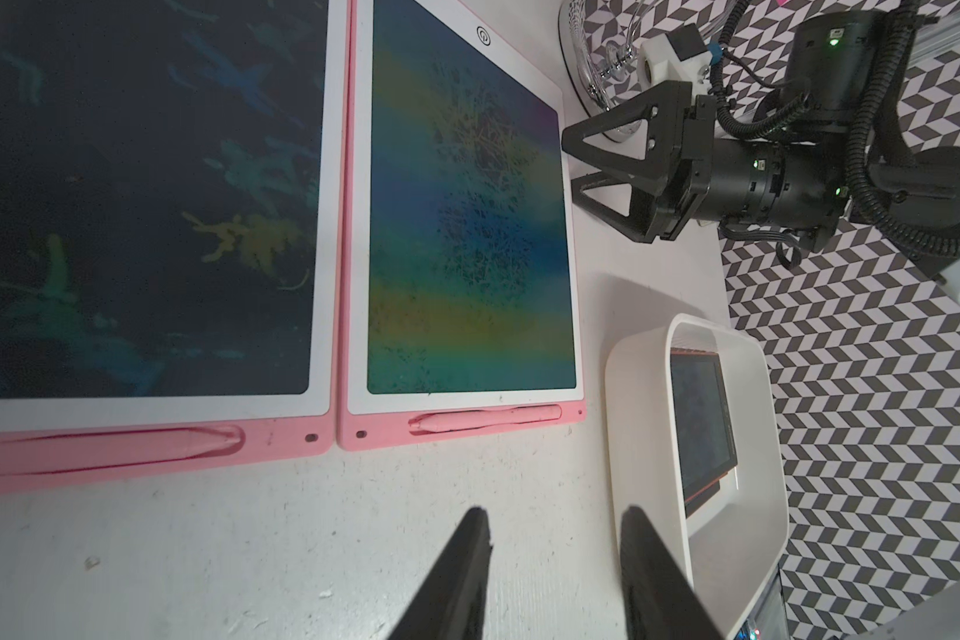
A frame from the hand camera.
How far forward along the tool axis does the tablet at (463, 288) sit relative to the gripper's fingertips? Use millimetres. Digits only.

167

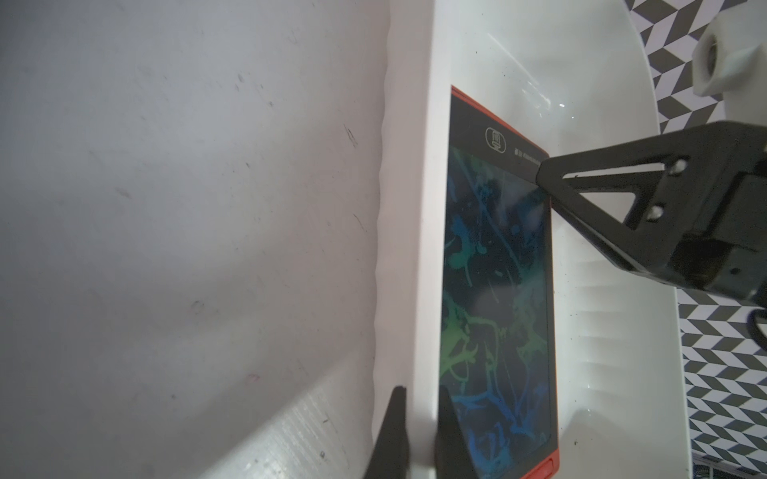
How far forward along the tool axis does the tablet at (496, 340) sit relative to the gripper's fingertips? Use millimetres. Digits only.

47

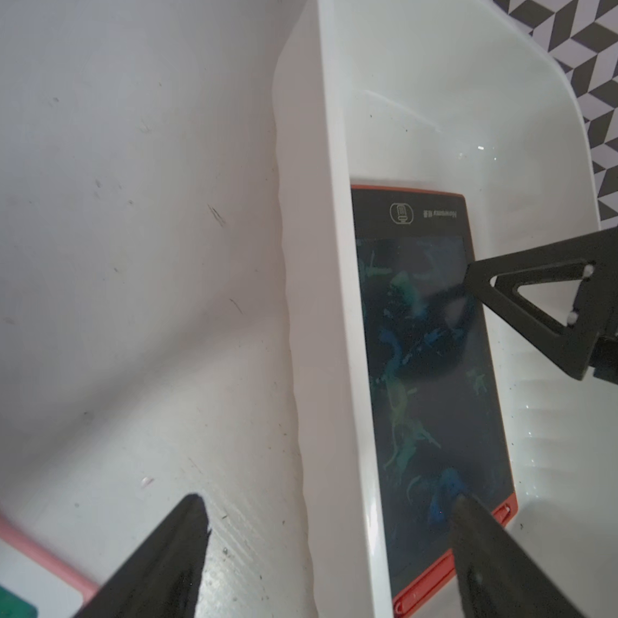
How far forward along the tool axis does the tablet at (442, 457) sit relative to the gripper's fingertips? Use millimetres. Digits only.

90

